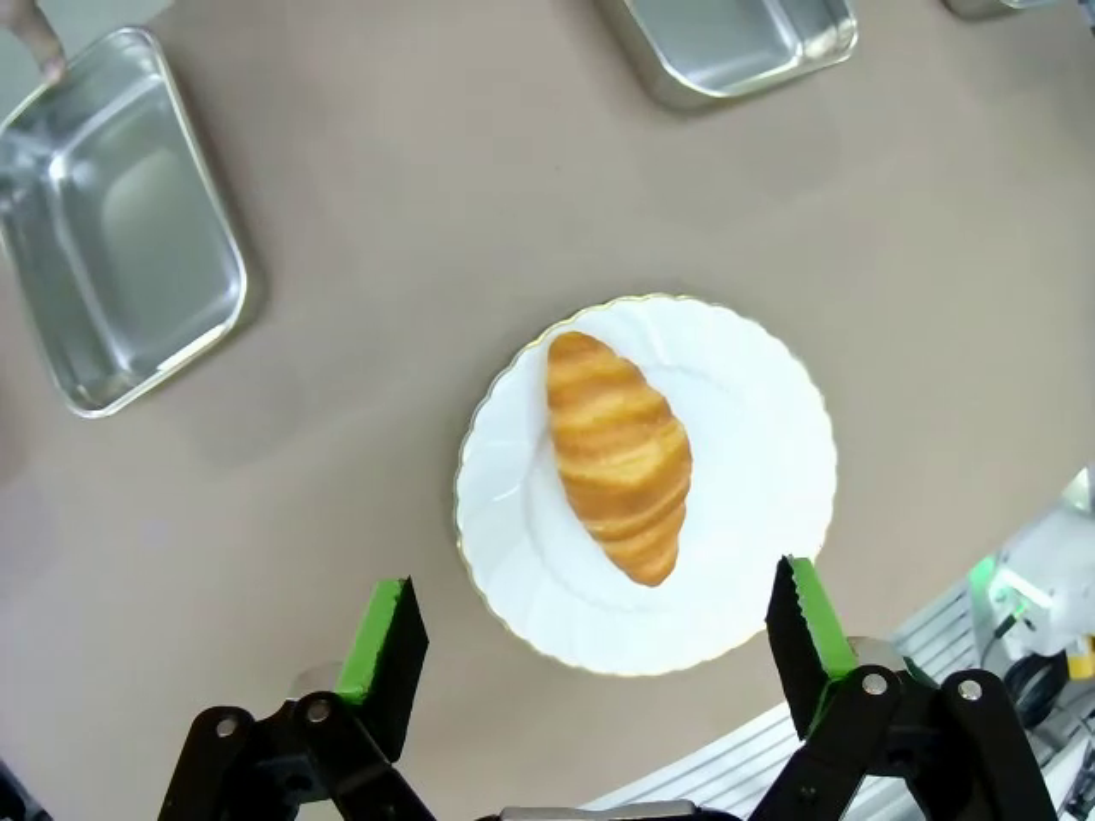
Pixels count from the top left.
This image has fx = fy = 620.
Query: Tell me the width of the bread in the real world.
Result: 0.067 metres
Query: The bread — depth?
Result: 0.294 metres
